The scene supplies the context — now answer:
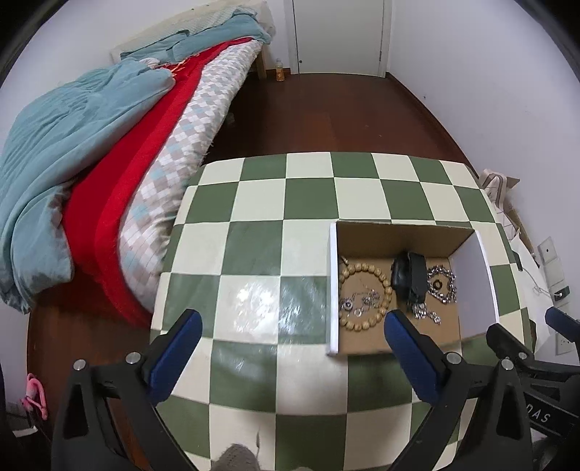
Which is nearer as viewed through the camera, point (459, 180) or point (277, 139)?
point (459, 180)

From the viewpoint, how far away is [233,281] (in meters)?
0.26

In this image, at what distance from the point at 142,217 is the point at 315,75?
2092 millimetres

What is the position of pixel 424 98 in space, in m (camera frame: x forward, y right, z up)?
(1.135, 0.960, 1.068)

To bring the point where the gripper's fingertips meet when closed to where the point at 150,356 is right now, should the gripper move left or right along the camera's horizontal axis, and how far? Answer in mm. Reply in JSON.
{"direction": "left", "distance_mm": 56}

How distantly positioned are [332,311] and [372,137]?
1.19m

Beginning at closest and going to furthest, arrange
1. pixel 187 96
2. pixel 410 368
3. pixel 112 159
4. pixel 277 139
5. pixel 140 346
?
pixel 410 368 → pixel 112 159 → pixel 187 96 → pixel 140 346 → pixel 277 139

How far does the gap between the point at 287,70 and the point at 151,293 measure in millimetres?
2165

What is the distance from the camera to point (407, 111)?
4.086 feet

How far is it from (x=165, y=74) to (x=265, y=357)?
850 millimetres

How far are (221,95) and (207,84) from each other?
9.2 cm

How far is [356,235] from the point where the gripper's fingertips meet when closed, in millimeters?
121

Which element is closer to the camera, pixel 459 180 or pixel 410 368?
pixel 410 368

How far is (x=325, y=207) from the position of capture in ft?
1.00

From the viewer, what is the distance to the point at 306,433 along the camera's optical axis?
0.562ft

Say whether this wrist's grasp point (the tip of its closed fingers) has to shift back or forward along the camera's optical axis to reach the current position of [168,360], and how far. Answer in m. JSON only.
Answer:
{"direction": "back", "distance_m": 0.058}

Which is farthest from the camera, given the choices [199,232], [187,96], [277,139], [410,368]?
[277,139]

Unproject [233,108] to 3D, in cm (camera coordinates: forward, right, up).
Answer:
(134.9, -41.7, 99.3)

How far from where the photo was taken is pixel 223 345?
0.737 ft

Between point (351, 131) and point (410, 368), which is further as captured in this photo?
point (351, 131)

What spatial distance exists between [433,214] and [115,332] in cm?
108.0

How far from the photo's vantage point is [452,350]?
0.20 meters

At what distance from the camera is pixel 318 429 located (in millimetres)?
173

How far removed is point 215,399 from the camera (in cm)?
19.3

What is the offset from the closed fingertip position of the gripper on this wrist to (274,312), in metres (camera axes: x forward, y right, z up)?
(0.110, -0.019, -0.040)

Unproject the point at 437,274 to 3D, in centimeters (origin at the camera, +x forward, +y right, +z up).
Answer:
(24.2, 18.9, -3.7)

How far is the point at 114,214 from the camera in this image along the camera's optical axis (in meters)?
0.28
